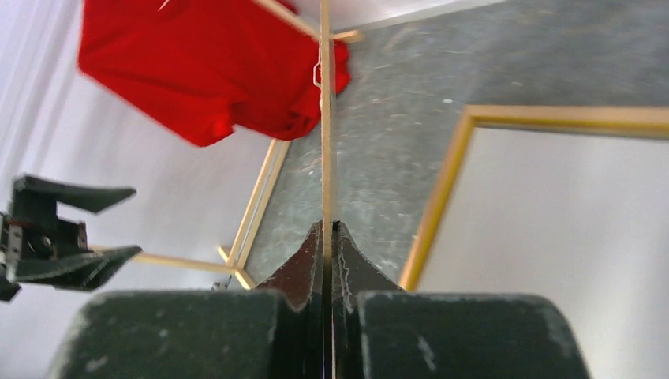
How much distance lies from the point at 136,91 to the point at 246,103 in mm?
180

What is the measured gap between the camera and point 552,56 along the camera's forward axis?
39.4 centimetres

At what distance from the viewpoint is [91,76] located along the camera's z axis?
1.629ft

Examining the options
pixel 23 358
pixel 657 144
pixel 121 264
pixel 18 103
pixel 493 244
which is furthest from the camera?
pixel 23 358

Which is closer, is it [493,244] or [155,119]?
[493,244]

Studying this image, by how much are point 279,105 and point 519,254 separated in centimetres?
54.3

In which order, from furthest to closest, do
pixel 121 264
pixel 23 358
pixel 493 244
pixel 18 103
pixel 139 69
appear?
pixel 23 358 → pixel 18 103 → pixel 139 69 → pixel 121 264 → pixel 493 244

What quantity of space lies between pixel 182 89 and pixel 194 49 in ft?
0.32

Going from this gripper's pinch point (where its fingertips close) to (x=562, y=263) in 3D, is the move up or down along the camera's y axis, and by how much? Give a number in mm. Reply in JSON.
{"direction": "down", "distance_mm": 54}

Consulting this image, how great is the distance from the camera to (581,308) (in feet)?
1.01

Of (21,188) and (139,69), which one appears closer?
(21,188)

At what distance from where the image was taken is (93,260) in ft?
1.33

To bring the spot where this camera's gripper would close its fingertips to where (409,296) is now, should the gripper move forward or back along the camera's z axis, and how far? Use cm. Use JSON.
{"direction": "back", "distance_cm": 11.6}

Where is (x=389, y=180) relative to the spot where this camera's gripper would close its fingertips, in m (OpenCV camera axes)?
(0.091, -0.033, 0.391)

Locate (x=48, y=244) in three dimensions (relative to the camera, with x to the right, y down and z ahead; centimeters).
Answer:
(-34.6, 6.5, 41.1)

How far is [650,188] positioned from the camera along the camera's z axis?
295 mm

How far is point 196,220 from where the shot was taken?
88.0cm

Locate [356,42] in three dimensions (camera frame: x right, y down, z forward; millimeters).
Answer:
(50, -317, 727)

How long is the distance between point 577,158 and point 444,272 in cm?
19.1

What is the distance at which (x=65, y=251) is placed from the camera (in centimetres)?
42.1

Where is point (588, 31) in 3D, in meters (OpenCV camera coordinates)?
(0.280, -0.174, 0.371)

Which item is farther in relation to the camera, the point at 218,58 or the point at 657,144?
the point at 218,58

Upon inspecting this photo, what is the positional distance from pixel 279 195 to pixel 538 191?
1.819 feet

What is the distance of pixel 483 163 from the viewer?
42.4 cm

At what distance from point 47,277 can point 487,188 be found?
51.6cm

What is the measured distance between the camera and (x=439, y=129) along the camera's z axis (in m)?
0.49

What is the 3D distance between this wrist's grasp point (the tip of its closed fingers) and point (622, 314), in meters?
0.30
